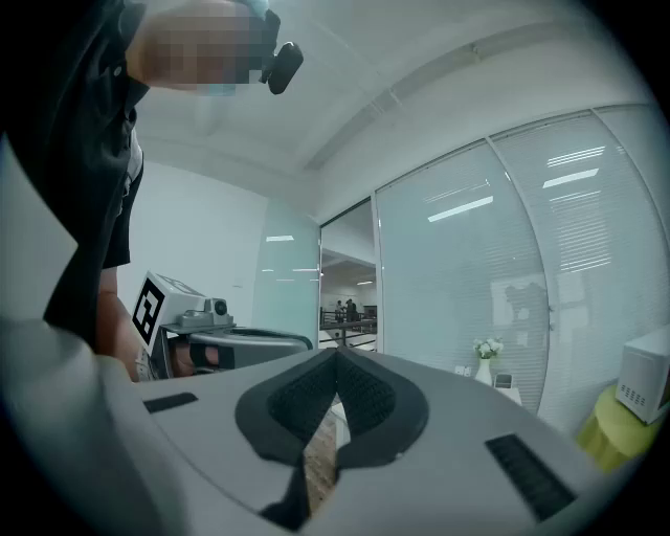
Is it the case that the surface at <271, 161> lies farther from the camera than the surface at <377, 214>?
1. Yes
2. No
1. Yes
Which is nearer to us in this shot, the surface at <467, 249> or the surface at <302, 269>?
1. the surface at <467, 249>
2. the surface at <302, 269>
1. the surface at <467, 249>
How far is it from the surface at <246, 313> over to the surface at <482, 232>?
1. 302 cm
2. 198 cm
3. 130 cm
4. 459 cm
2. 198 cm
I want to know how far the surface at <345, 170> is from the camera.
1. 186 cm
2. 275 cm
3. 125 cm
1. 186 cm
